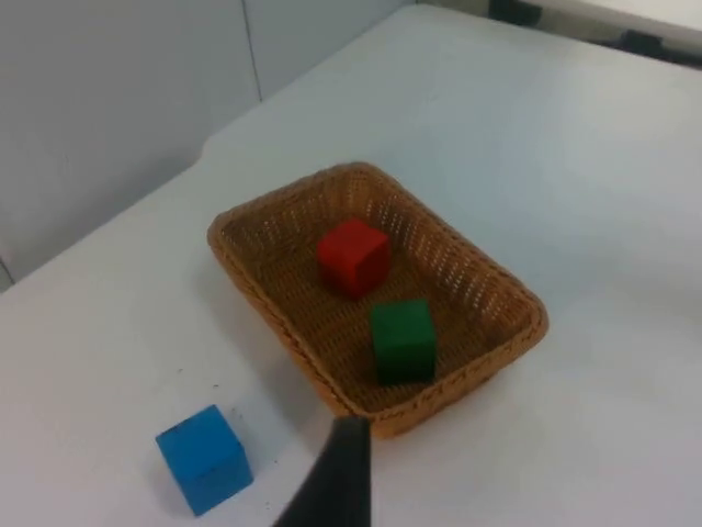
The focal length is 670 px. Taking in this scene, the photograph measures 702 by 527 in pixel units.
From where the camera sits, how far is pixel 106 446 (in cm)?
55.5

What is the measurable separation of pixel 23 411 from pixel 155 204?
11.33 inches

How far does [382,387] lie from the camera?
56.6cm

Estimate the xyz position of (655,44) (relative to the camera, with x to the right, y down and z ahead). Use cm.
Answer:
(50.3, -38.6, 113.7)

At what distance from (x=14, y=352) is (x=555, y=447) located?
1.607 feet

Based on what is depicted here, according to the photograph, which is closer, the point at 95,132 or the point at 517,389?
the point at 517,389

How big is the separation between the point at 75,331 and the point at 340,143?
0.392 metres

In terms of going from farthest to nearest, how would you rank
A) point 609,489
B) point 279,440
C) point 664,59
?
point 664,59 > point 279,440 > point 609,489

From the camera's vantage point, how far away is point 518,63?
0.973 metres

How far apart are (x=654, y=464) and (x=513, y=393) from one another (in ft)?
0.380

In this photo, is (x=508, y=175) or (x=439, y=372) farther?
(x=508, y=175)

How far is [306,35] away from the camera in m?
0.964

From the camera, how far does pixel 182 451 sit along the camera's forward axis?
49.0cm

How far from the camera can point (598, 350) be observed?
0.594 metres

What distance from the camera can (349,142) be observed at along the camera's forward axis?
0.855m

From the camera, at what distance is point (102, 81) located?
72.6cm

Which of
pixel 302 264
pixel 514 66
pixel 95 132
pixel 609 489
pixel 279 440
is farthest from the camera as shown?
pixel 514 66

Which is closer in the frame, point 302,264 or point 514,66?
point 302,264

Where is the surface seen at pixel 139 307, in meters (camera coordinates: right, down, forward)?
(-0.212, 0.032, 0.667)

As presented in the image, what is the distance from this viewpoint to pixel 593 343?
0.601 meters

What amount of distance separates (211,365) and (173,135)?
354 mm

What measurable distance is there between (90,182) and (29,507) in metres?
0.377

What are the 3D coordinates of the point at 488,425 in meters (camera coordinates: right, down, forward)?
(0.108, 0.121, 0.546)
